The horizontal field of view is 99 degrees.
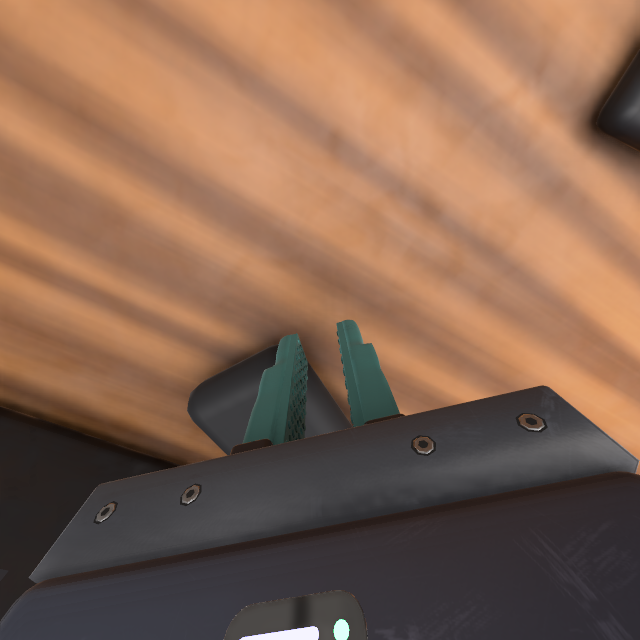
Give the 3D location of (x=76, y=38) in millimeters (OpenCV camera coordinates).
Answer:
(-111, -128, 124)

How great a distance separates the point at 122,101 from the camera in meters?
0.134

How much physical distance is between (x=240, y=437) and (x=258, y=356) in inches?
2.23

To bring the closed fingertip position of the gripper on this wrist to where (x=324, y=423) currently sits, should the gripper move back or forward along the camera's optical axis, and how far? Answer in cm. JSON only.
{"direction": "forward", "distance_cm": 2.7}

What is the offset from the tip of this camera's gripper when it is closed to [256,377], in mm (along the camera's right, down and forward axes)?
(-39, 22, 13)

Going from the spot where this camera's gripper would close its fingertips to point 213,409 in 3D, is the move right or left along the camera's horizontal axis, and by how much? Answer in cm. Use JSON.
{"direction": "left", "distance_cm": 6.8}

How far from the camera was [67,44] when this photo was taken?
0.125 m

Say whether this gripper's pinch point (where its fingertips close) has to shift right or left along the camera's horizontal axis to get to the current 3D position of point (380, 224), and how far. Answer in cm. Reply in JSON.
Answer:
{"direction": "right", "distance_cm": 3.5}

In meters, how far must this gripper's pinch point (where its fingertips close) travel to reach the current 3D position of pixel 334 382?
0.065

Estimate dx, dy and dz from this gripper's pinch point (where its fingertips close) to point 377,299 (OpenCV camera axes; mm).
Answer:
(37, -26, 27)

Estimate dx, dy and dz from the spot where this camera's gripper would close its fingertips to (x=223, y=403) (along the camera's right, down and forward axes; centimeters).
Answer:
(-6.1, 3.9, 1.8)

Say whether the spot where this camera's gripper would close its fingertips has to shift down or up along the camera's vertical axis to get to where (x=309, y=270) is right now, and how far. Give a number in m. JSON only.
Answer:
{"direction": "up", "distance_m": 0.044}

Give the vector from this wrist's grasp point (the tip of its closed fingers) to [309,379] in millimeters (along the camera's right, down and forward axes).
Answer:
(-7, 25, 21)

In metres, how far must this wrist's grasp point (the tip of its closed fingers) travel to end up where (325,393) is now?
0.049

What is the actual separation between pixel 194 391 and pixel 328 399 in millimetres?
90

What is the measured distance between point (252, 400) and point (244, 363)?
0.024 metres

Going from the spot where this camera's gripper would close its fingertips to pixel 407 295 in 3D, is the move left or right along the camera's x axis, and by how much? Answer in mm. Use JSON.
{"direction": "right", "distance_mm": 56}

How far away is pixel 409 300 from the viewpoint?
180 millimetres

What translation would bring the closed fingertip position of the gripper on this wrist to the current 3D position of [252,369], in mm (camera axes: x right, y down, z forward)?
(-42, 18, 16)

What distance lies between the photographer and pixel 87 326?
0.602ft
